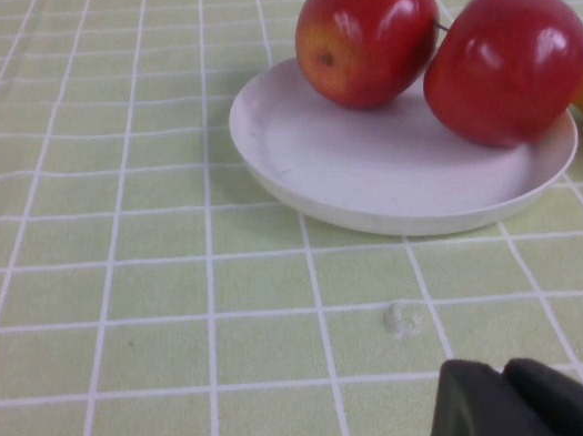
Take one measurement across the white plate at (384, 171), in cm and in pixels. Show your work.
True size ≈ 16.9 cm
Edges: (230, 130), (557, 179)
Size in pixels = √((557 - 230)² + (179 - 130)²) = 331 px
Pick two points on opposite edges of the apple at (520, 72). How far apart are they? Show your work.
True size ≈ 7.0 cm
Edges: (449, 31), (571, 101)
Size in pixels = √((571 - 449)² + (101 - 31)²) = 141 px
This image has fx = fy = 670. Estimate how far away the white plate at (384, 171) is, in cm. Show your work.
Distance from the camera = focal length · true size / size in pixels = 670 · 16.9 / 331 = 34.2 cm
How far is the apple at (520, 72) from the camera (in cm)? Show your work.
Distance from the camera = focal length · true size / size in pixels = 670 · 7.0 / 141 = 33.3 cm
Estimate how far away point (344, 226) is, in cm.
32.6
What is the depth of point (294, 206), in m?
0.337
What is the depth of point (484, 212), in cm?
31.1
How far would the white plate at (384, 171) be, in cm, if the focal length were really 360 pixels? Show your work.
Distance from the camera = focal length · true size / size in pixels = 360 · 16.9 / 331 = 18.4 cm
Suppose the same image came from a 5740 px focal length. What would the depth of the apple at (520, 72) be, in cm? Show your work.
Distance from the camera = focal length · true size / size in pixels = 5740 · 7.0 / 141 = 285.0 cm
